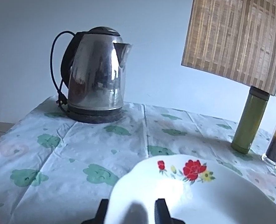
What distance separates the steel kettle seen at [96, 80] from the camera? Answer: The depth is 47.4cm.
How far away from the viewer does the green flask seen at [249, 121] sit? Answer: I'd say 45.5cm.
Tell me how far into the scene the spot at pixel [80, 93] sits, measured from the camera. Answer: I'd say 47.6cm.
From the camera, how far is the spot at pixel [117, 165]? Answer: Estimated at 32.1cm.
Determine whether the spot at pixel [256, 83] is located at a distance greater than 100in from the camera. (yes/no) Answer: no
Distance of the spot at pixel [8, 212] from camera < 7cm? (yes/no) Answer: no
